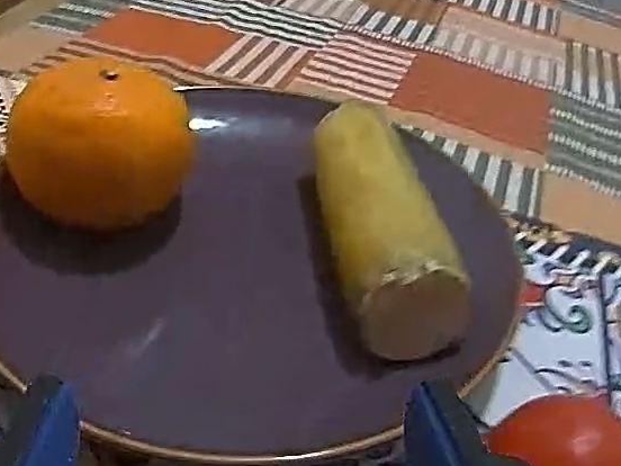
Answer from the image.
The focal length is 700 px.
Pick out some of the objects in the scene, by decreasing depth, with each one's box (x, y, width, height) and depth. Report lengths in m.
orange fruit: [4, 59, 190, 172], 0.219 m
yellow-green cylindrical vegetable: [314, 102, 157, 260], 0.190 m

